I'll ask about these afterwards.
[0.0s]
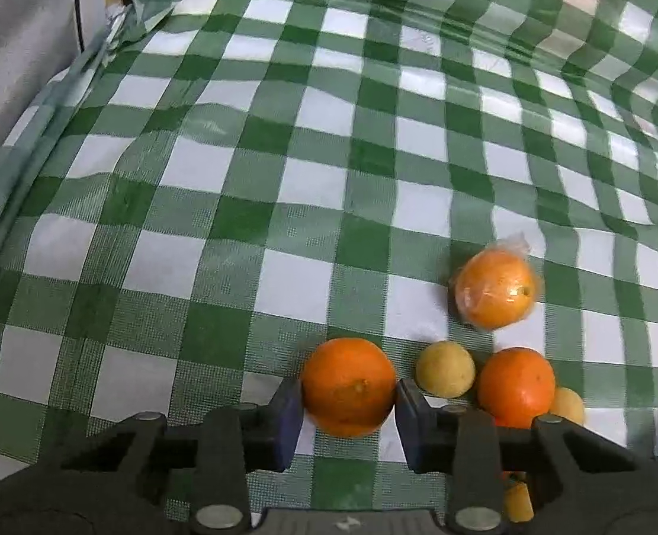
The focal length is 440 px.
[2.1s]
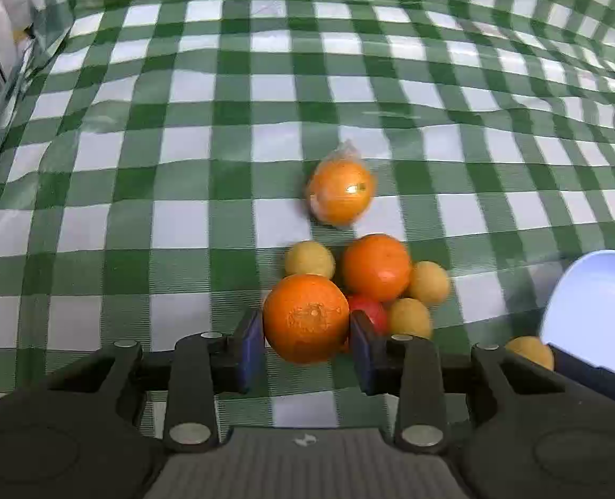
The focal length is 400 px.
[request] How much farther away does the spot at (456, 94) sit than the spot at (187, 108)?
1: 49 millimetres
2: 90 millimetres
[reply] 1
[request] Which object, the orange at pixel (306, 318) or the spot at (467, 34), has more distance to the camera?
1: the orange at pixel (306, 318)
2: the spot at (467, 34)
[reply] 2
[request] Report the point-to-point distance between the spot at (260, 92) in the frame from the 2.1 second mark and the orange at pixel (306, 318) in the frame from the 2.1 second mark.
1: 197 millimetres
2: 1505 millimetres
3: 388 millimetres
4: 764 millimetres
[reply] 1
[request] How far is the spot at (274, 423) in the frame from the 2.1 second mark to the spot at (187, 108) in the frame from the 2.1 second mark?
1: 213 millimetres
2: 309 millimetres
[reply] 1
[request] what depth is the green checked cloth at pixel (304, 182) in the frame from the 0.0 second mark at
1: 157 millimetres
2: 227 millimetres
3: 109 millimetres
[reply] 2
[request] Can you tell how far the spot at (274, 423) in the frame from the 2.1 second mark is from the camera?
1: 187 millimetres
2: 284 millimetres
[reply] 1
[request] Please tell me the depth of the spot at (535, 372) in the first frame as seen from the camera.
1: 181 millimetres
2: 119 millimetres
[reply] 1
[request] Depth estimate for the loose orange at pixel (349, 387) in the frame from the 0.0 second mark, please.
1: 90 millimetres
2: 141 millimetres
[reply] 2
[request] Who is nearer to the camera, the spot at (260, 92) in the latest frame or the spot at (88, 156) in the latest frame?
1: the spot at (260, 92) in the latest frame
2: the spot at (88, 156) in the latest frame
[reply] 2
